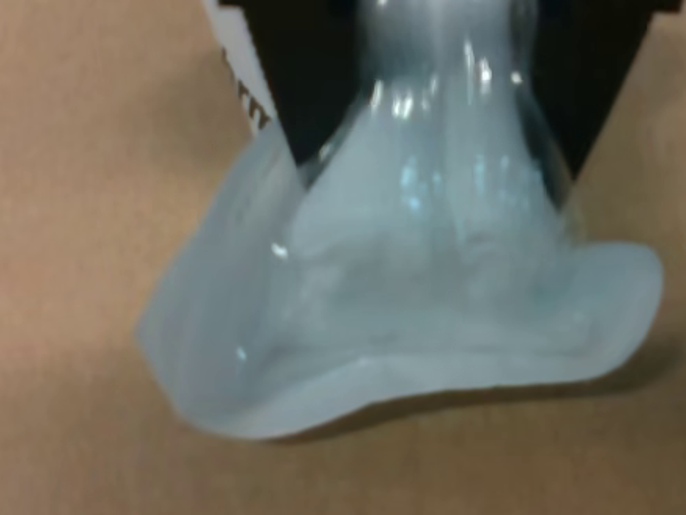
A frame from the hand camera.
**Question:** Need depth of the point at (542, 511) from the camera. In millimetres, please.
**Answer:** 108 millimetres

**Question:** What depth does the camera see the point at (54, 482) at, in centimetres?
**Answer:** 11.9 centimetres

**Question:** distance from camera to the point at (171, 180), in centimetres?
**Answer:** 13.7 centimetres

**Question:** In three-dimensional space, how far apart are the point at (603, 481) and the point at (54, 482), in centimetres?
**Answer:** 6.5 centimetres

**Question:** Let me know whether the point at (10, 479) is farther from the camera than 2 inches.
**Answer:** yes

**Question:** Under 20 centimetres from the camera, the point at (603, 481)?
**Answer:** yes

